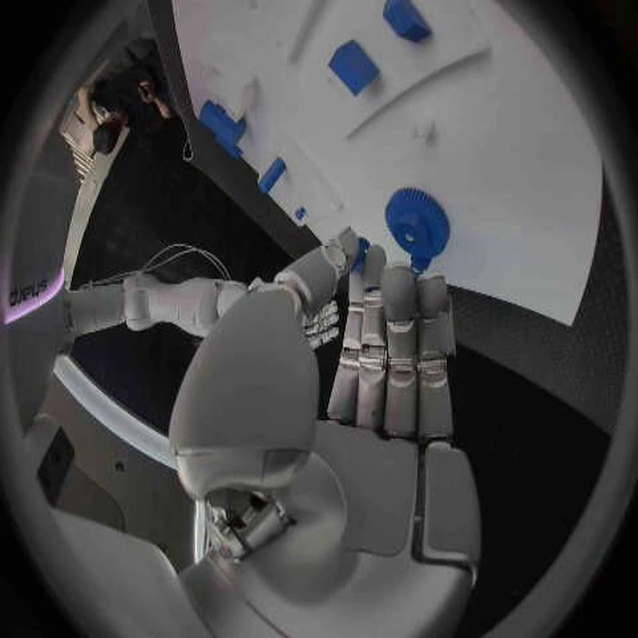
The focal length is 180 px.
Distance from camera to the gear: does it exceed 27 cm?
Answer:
No
